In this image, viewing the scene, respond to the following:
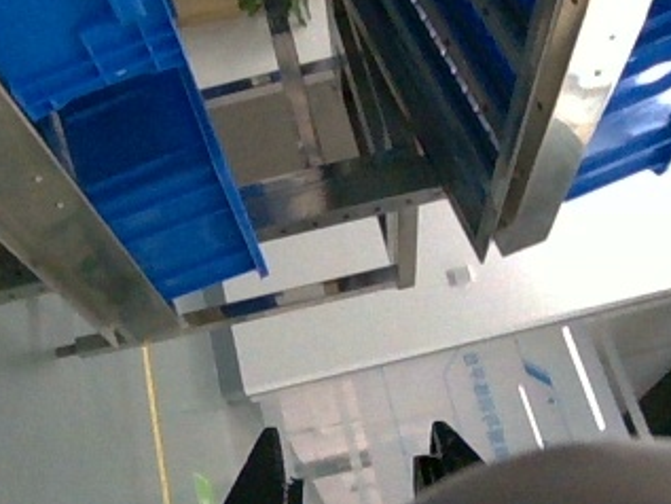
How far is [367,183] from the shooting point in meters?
1.308

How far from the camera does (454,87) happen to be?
1.255m

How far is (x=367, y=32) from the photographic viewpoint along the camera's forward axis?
1384mm

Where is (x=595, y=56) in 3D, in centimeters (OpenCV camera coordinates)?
(23.5, -17.9, 79.5)

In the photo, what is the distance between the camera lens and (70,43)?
695 millimetres

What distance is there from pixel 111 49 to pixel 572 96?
44.5 cm

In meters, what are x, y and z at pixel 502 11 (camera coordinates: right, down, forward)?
(0.186, -0.270, 0.972)

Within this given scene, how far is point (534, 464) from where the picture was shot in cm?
7.6

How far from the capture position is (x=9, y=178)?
2.418ft

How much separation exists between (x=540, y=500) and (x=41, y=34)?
26.89 inches

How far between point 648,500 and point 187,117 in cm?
92.4

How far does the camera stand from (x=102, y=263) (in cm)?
96.2

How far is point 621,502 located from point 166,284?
1090 millimetres

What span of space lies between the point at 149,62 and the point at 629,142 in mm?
610

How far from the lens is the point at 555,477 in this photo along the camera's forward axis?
7.4 centimetres

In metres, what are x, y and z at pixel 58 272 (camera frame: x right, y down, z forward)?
(-0.312, 0.023, 0.936)

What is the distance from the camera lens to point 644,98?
3.168 ft
